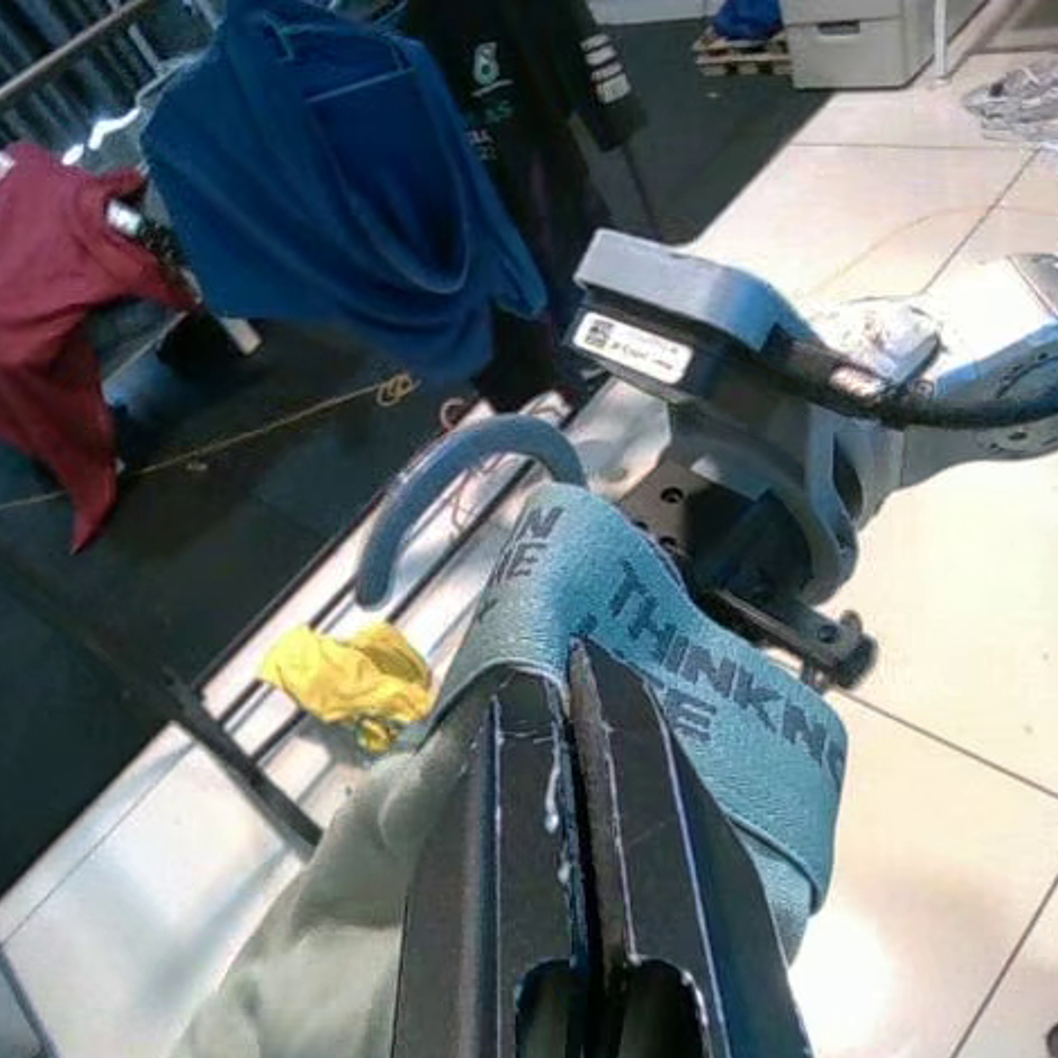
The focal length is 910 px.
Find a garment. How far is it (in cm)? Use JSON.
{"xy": [527, 66], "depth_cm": 97.9}
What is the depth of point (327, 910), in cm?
14.3
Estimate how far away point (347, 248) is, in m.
1.071
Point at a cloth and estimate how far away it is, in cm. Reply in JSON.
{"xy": [323, 181], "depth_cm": 101.6}
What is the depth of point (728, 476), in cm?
25.9
